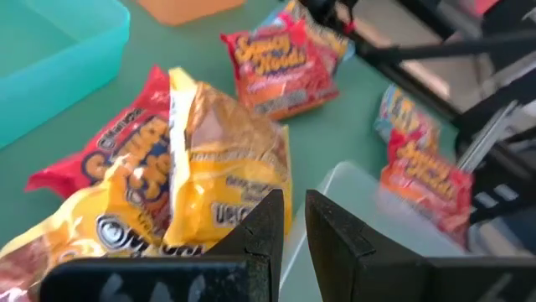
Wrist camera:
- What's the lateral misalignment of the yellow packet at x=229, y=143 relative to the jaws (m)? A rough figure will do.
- left 0.04m
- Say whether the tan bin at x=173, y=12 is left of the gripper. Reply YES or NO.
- YES
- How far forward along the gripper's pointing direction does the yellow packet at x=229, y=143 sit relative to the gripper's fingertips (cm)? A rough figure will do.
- roughly 9cm
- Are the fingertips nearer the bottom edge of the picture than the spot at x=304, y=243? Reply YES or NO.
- NO
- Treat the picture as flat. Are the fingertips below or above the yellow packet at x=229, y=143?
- below
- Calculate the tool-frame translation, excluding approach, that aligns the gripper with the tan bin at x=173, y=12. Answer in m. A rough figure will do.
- left 0.13m, up 0.11m
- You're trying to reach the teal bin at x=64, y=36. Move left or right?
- left
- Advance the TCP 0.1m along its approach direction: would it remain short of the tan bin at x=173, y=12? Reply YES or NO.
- YES
